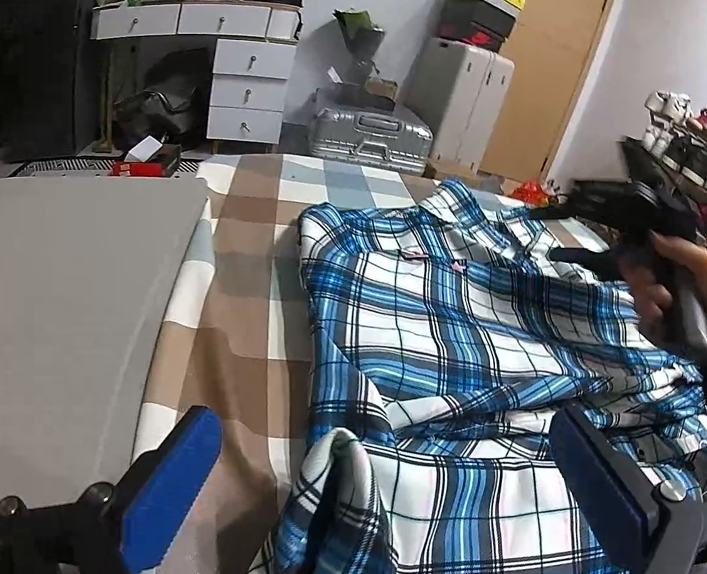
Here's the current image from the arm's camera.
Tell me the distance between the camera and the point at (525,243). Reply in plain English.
0.4 meters from the camera.
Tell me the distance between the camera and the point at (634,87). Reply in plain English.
1.6 meters from the camera.
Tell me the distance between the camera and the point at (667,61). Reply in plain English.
1.3 meters from the camera.
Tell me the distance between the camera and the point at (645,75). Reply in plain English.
1.5 meters from the camera.
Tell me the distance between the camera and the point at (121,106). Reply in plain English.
1.4 meters from the camera.
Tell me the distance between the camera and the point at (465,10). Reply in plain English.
1.4 meters from the camera.
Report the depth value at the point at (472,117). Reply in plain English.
The camera is 1.6 meters from the point at (472,117).
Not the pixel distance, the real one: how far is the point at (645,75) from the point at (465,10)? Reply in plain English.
Somewhere around 1.1 meters.
